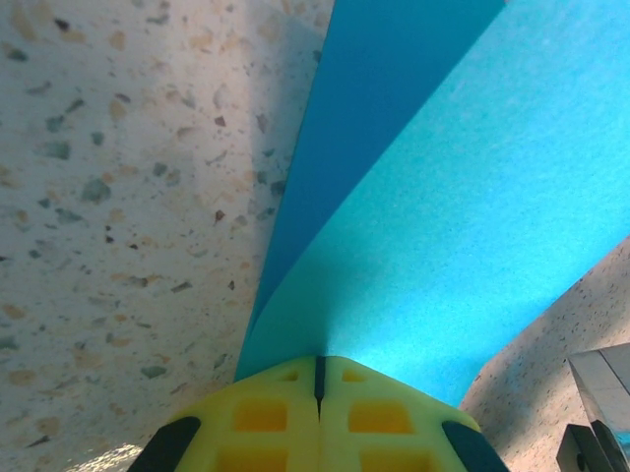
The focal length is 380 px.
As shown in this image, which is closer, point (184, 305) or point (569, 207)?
point (184, 305)

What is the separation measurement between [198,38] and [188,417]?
0.059m

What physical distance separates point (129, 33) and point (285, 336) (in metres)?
0.061

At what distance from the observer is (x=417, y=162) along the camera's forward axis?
7.5 cm

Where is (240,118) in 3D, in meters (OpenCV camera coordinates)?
(-0.012, -0.019, 0.061)

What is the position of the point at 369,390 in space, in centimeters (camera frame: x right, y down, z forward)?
(1.0, 2.9, 7.1)

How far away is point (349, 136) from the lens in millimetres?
67

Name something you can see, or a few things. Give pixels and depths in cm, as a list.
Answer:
- sheet [463,225]: 9.1 cm

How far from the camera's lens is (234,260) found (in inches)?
2.77

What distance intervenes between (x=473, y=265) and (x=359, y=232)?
0.139 ft

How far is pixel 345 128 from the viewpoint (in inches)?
2.61

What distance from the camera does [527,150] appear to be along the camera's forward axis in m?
0.086

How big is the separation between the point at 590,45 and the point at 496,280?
0.204 ft

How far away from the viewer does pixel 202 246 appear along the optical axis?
66 mm

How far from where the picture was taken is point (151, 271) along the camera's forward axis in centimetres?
6.3

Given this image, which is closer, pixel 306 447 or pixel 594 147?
pixel 306 447

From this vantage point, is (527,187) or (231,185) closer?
(231,185)

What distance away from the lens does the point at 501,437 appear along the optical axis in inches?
7.35
